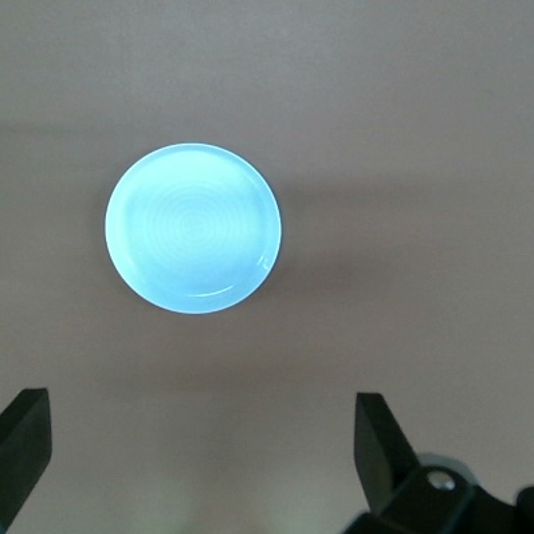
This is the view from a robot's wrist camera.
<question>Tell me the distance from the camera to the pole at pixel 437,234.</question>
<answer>I'd need a view that shows the pole, and this one doesn't.</answer>
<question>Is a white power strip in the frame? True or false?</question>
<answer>False.</answer>
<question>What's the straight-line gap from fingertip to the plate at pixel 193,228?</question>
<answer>Roughly 40.5 cm.</answer>
